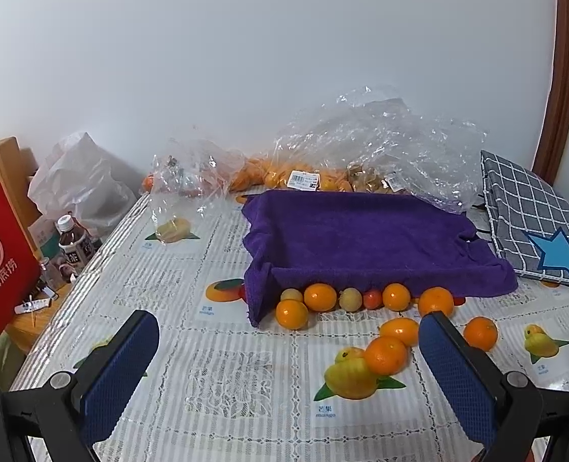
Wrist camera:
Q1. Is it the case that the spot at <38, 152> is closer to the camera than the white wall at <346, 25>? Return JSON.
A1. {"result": false}

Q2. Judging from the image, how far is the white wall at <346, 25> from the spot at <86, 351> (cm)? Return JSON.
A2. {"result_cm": 68.1}

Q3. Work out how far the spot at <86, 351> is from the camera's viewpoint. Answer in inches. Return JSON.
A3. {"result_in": 10.7}

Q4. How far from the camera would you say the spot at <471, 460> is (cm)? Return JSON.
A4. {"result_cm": 17.4}

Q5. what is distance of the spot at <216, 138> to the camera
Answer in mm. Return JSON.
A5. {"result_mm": 657}

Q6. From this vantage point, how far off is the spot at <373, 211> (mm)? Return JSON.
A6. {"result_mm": 519}

